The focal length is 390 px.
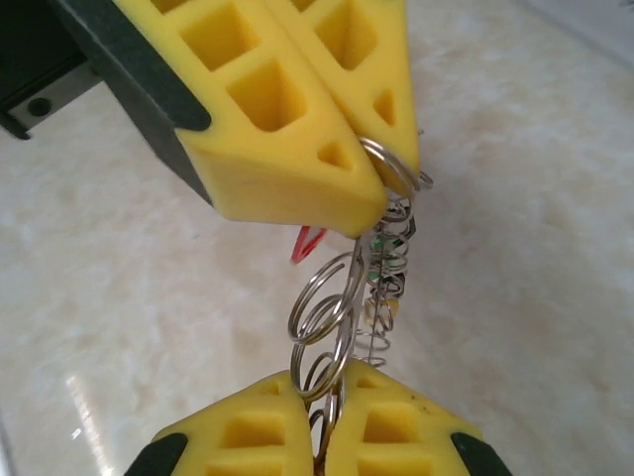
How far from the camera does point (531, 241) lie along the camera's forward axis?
0.342m

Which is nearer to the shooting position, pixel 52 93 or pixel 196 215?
pixel 52 93

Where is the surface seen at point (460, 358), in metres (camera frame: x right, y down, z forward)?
(0.107, 0.087, 0.290)

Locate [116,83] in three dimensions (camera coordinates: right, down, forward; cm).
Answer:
(-3.6, -2.8, 6.8)

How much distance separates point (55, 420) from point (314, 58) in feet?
1.001

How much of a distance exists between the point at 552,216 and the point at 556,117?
0.137 meters

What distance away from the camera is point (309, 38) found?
6.6 cm

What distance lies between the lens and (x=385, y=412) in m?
0.071

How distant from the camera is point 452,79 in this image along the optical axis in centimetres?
44.6

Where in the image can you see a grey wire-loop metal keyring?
(326, 317)

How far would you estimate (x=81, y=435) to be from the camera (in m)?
0.258

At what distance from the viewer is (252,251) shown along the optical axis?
0.330 metres

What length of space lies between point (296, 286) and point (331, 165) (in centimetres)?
25.0

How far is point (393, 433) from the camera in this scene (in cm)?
7.2

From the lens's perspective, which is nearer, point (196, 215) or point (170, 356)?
point (170, 356)

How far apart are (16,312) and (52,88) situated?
0.895ft

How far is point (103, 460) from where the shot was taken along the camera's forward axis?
0.251 metres

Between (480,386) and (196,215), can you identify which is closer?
(480,386)
